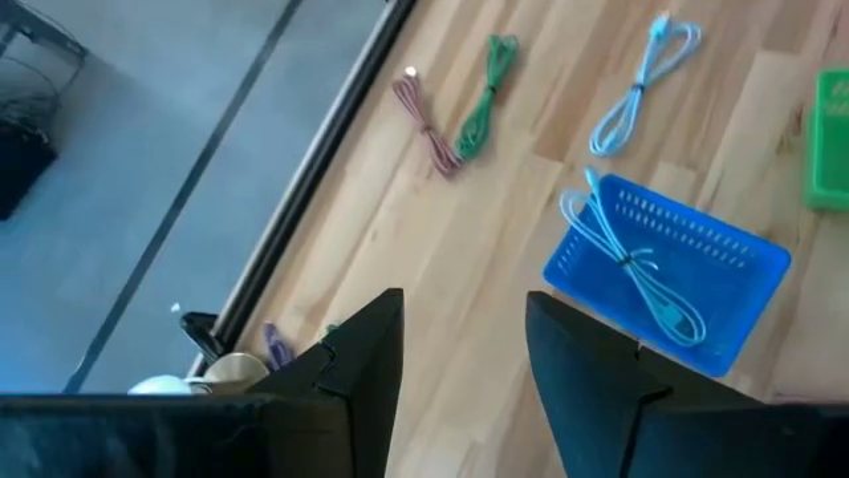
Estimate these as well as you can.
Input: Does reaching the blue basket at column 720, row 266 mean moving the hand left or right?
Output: Right.
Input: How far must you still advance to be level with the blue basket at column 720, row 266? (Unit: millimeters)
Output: About 259 mm.
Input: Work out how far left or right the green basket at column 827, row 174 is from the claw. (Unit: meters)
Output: Right by 0.337 m.
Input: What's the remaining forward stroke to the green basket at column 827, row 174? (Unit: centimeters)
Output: About 27.4 cm.
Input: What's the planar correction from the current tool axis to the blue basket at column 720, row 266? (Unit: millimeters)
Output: Right by 254 mm and down by 95 mm.
